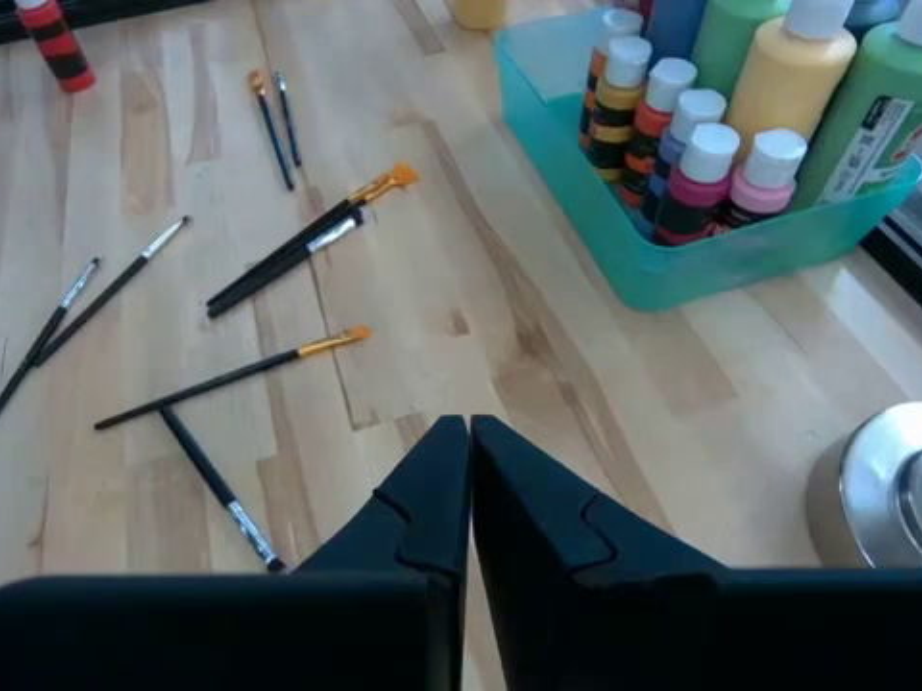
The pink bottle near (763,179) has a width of 3.2 cm.
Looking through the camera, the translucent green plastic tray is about 36.2 cm away.
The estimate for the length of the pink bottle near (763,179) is 5.2 cm.
